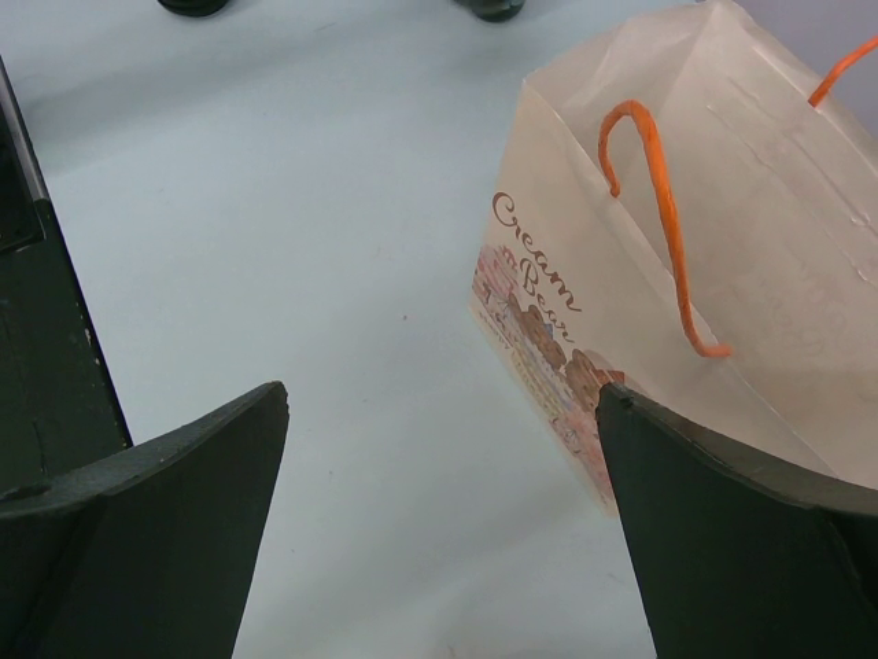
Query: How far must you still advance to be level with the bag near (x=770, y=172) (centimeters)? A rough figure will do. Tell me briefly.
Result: 16 centimetres forward.
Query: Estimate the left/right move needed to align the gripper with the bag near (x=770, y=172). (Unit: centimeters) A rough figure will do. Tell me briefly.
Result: About 17 centimetres to the right.
